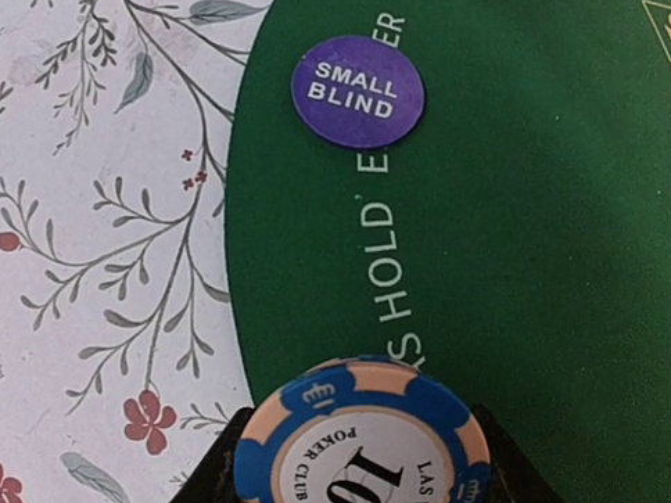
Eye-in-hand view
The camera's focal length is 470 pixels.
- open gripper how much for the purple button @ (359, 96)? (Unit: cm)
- 4.6 cm
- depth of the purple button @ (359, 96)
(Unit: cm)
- 16.2 cm
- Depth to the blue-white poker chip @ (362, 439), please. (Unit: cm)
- 6.2 cm
